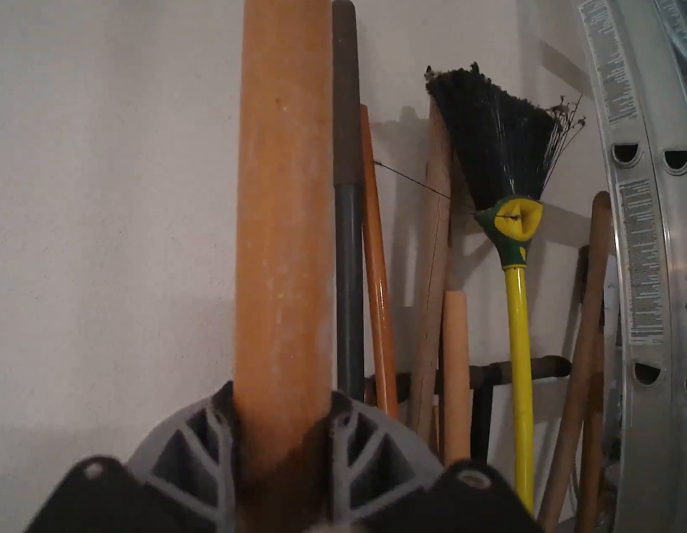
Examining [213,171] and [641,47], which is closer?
[213,171]

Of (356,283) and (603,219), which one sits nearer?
(356,283)

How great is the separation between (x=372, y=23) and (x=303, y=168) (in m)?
0.529

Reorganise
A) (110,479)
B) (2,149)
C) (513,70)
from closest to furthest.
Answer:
(110,479)
(2,149)
(513,70)

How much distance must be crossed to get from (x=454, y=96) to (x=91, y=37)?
15.37 inches

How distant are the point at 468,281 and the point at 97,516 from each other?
2.114 feet

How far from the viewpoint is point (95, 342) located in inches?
13.94

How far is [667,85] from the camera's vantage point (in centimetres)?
53.6

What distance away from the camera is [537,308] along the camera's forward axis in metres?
0.770

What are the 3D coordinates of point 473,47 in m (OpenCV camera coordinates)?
(0.217, -0.356, 0.663)

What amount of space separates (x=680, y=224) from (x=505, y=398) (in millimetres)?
390

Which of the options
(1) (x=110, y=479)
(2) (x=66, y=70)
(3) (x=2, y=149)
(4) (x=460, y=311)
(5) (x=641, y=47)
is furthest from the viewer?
(5) (x=641, y=47)

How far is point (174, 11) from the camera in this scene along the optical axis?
0.394 meters

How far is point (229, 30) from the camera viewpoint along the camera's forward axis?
16.87 inches

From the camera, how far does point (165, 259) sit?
39.3 cm

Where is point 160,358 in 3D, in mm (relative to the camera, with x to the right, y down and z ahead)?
(-185, 94, 391)

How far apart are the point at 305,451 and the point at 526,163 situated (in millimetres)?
599

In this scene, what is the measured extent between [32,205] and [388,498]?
39.3 centimetres

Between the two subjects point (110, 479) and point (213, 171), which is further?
point (213, 171)

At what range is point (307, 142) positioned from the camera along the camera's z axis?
0.377 ft

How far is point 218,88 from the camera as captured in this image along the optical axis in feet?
1.390

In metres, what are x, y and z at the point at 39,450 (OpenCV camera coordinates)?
(-0.286, 0.176, 0.322)

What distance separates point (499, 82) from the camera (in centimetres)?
70.1
